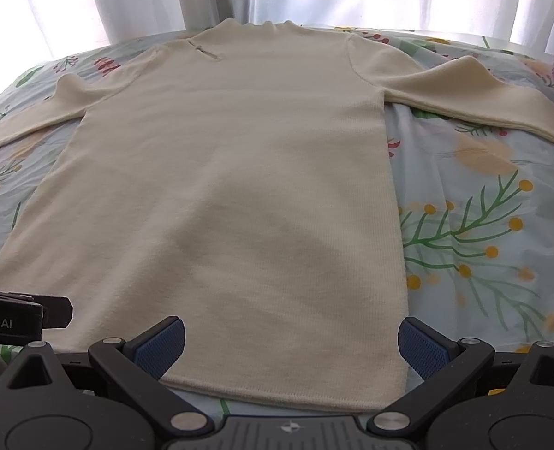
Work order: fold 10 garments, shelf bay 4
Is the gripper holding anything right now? No, its jaws are open and nothing is held between them.
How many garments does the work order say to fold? 10 garments
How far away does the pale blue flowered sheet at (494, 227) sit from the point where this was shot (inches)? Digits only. 9.4
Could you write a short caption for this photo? A long-sleeved top is spread out flat on a floral sheet in front of a robot gripper.
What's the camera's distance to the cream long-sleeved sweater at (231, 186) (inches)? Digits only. 11.4
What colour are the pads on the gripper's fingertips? Dark navy blue
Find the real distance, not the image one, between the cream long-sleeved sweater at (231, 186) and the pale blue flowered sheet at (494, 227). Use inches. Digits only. 8.7
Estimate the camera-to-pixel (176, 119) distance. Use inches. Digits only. 14.7
